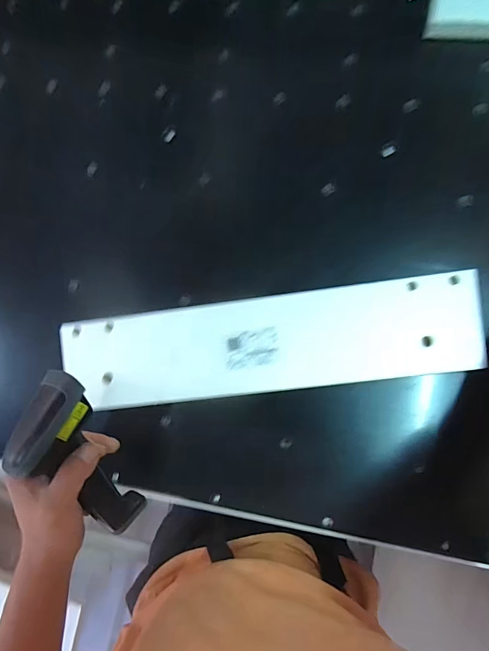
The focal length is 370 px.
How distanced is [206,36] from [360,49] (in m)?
0.177

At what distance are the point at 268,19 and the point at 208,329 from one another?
35.6cm

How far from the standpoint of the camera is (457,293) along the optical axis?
1.267ft

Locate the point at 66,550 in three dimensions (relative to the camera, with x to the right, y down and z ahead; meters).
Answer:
(-0.162, 0.205, 0.300)

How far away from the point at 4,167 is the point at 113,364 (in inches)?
11.79

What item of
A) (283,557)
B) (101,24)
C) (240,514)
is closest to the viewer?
(240,514)

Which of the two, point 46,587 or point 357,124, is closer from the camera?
point 46,587

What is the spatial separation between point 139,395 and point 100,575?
51.9 cm

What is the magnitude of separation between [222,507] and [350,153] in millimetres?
424

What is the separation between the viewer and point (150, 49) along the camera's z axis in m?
0.504

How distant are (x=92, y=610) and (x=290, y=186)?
0.804 m

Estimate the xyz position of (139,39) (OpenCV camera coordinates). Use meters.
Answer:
(-0.126, -0.327, 0.509)

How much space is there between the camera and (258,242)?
19.55 inches

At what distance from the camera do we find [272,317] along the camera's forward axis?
0.404 metres

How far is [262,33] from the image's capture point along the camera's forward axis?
0.486 metres

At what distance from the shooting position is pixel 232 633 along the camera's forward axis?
0.294m

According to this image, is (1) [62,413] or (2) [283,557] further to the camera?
(2) [283,557]

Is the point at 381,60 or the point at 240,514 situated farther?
the point at 381,60

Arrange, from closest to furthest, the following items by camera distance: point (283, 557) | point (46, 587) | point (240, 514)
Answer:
point (46, 587) → point (240, 514) → point (283, 557)

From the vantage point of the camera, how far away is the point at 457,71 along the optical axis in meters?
0.444

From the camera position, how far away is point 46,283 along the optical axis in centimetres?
53.0

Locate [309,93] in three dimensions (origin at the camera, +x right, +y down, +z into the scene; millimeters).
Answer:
(71, -246, 466)

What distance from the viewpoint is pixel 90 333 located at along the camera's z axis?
0.426 metres
